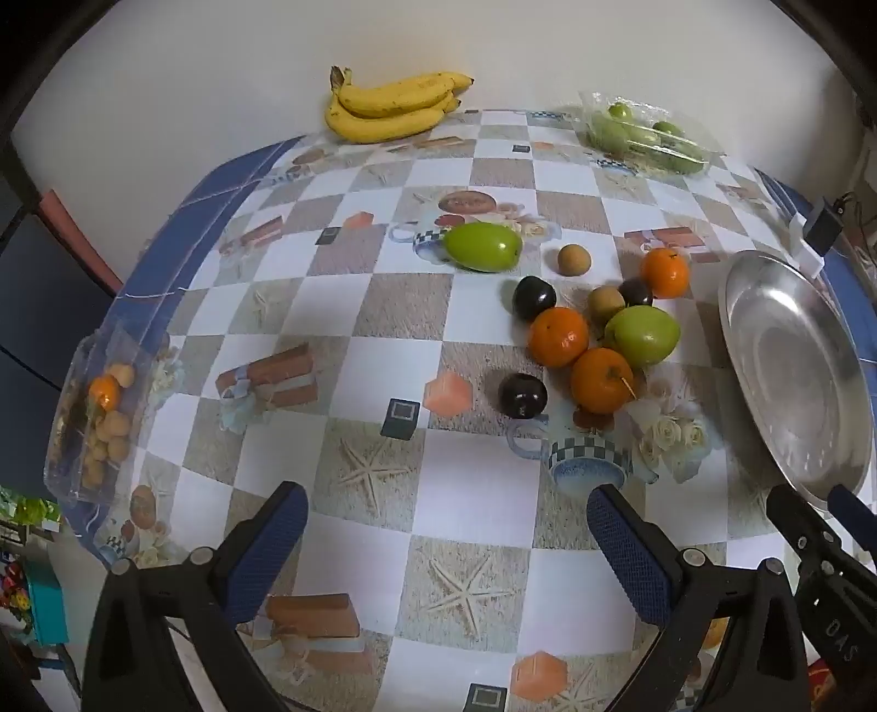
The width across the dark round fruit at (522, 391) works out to 0.027 metres.
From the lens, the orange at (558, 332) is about 0.184 metres away.
